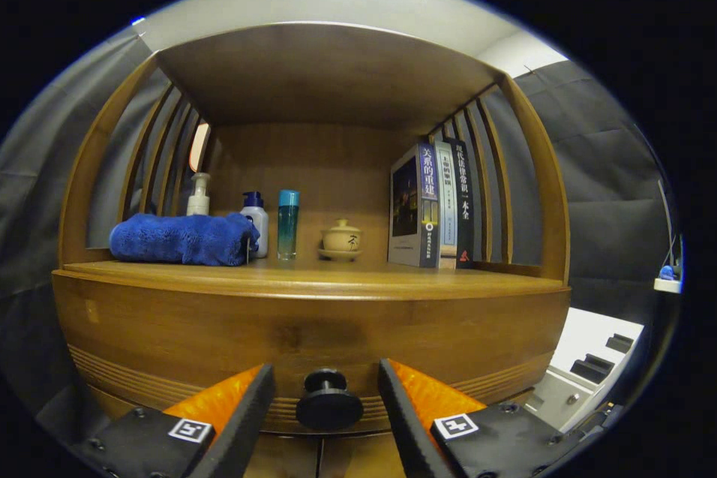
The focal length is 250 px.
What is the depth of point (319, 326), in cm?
16.3
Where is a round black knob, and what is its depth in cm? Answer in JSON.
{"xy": [330, 407], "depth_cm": 12.3}
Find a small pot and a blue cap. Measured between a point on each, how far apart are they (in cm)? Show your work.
Small pot: pixel (343, 235), depth ≈ 45.0 cm
Blue cap: pixel (286, 194), depth ≈ 44.0 cm
Gap in the image plane ≈ 14.0 cm
Depth gap = 45.0 - 44.0 = 1.0 cm
Total distance = sqrt(gap in the image plane^2 + depth gap^2) = sqrt(14.0^2 + 1.0^2) = 14.0 cm
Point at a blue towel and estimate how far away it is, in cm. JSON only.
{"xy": [196, 239], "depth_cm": 22.9}
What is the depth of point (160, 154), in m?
0.303
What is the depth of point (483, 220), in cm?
34.2
